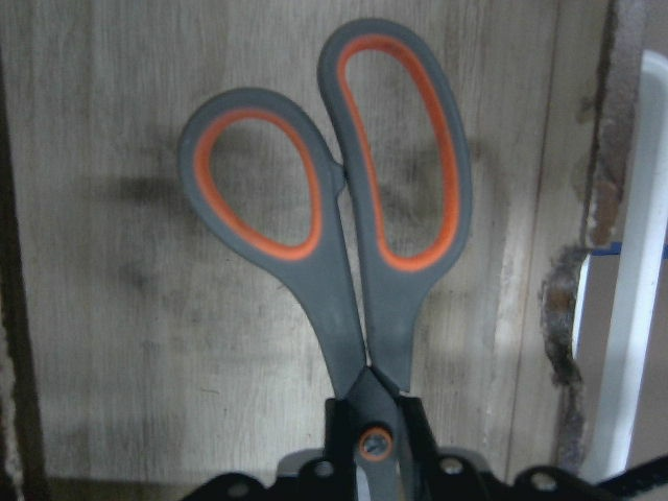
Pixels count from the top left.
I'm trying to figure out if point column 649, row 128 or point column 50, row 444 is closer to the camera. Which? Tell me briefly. Point column 649, row 128, I think.
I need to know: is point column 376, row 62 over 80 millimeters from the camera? yes
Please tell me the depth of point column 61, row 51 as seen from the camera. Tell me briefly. It's roughly 182 millimeters from the lens.
